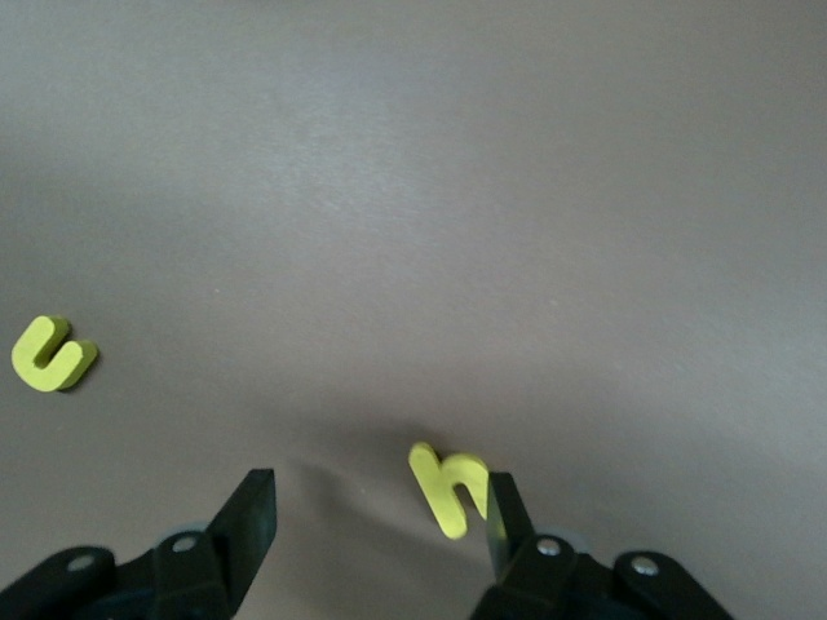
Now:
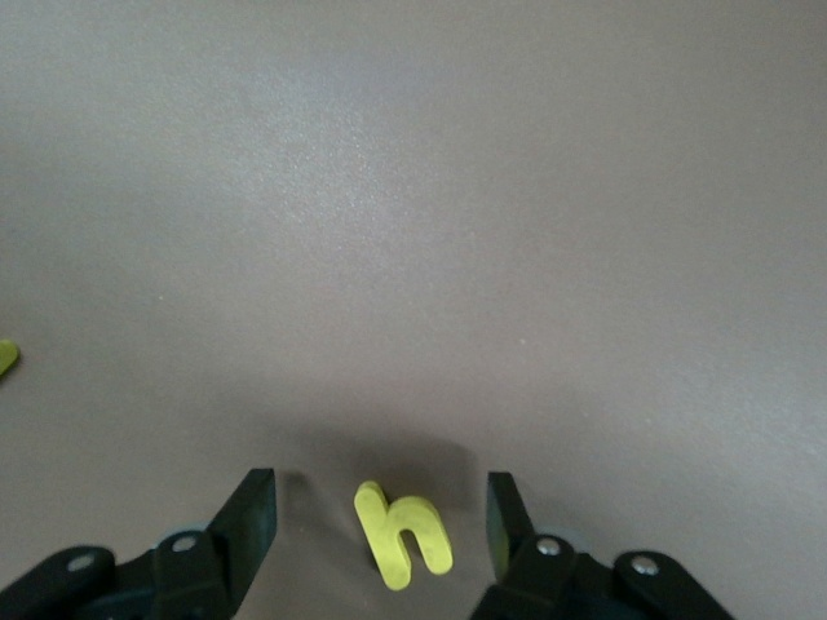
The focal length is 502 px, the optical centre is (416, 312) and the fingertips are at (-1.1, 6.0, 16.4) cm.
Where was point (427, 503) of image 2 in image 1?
[477, 459]
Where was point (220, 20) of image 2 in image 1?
[246, 27]
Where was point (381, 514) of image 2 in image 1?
[435, 471]
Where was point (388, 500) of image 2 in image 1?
[439, 458]
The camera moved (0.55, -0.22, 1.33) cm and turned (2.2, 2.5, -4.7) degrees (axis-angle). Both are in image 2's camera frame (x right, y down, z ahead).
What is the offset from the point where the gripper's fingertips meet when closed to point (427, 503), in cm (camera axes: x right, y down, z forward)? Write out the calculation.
In image 1: (477, 459)
Lens distortion: small
With the camera's turn undone = (477, 459) rotated by (-2.2, -2.5, 4.7) degrees = (442, 483)
Shift in y = 483 - 503 = -20 px
Pixels from centre = 483 - 312 = 171 px
Depth = (focal length × move down - pixels from centre × move ahead) / shift = (502 × (-0.22) - 171 × 1.33) / (-20) = (-110.44 - 227.43) / (-20) = -337.87 / (-20) = 16.9 cm
Right of the camera = (x - centre x) × depth / focal length = (427 - 416) × 16.9 / 502 = 0.4 cm
Down from the camera = (y - centre y) × depth / focal length = (503 - 312) × 16.9 / 502 = 6.4 cm
Offset = (right, down, depth) - fingertips = (0.4, 6.4, 16.9) - (-1.1, 6.0, 16.4) = (1.5, 0.4, 0.5) cm
Is that point where the fingertips would close? yes
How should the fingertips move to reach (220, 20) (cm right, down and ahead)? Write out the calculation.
In image 1: (246, 27)
Lens distortion: small
With the camera's turn undone = (246, 27) rotated by (-2.2, -2.5, 4.7) degrees = (248, 34)
Shift in x = 248 - 220 = 28 px
Pixels from centre = 248 - 416 = -168 px
Depth = (focal length × move right - pixels from centre × move ahead) / shift = (502 × 0.55 - (-168) × 1.33) / 28 = (276.1 - (-223.44)) / 28 = 499.54 / 28 = 17.8 cm
Right of the camera ≈ -7.1 cm
Down from the camera ≈ -10.5 cm
Offset = (right, down, depth) - fingertips = (-7.1, -10.5, 17.8) - (-1.1, 6.0, 16.4) = (-6.0, -16.5, 1.4) cm
Is that point where the fingertips would close? no
